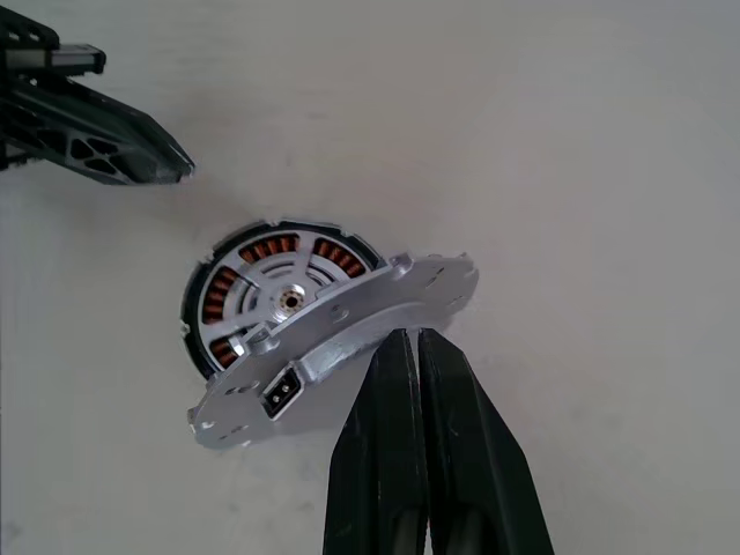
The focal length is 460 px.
Question: How far is the surface at (456, 525) from where the picture was taken?
(A) 9.1cm
(B) 6.2cm
Answer: B

Question: Depth reading at the surface at (254, 394)?
(A) 7.3cm
(B) 12.6cm
Answer: B

Question: what is distance between the surface at (456, 525) and the surface at (538, 525)
Answer: 1.1cm

Question: Give me the range from the camera to the surface at (538, 525).
(A) 4.2cm
(B) 6.0cm
Answer: B

Question: need distance the surface at (491, 420) to the surface at (119, 137)
(A) 3.0cm
(B) 9.9cm
(C) 18.0cm
(D) 5.5cm
Answer: C

